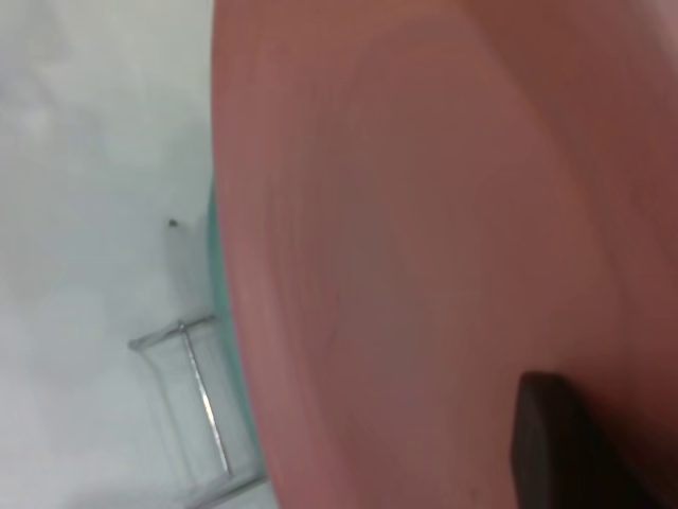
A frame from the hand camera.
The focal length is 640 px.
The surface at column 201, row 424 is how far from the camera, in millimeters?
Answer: 334 mm
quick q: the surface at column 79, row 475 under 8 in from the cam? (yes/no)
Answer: no
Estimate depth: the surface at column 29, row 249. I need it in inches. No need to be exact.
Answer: 13 in
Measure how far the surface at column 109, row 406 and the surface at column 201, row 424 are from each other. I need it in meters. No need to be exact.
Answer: 0.05 m
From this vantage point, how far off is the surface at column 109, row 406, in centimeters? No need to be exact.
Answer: 32 cm
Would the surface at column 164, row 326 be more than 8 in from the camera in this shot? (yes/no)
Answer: yes
